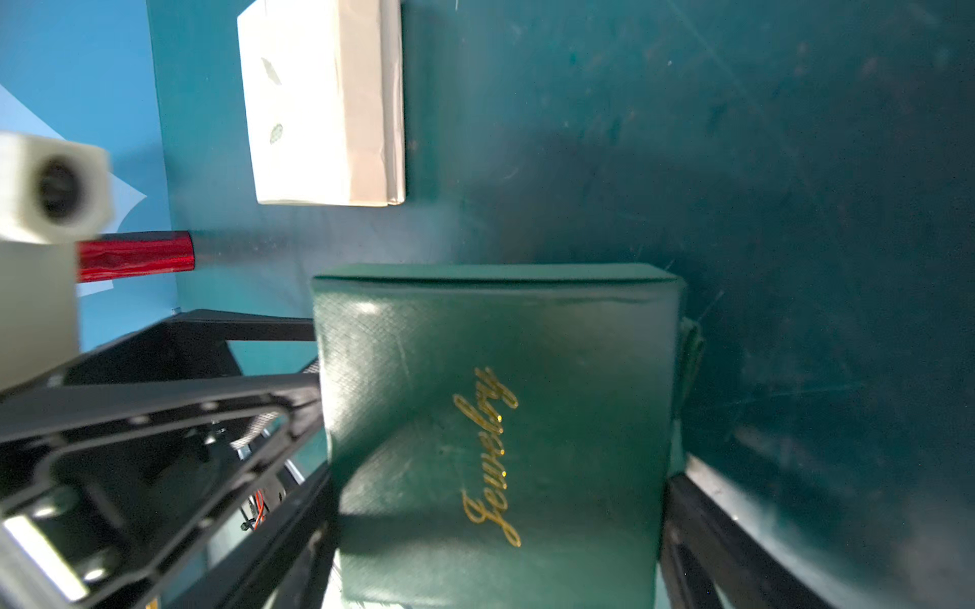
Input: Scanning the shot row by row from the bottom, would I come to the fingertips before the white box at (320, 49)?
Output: Yes.
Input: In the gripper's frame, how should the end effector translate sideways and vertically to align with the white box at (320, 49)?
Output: You'd move 7.2 cm to the left and 10.8 cm up.
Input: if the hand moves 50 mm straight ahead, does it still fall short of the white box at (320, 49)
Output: yes
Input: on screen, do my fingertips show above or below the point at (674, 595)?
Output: The fingertips appear above the point at (674, 595) in the photo.
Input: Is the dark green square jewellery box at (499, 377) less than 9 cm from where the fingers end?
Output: yes
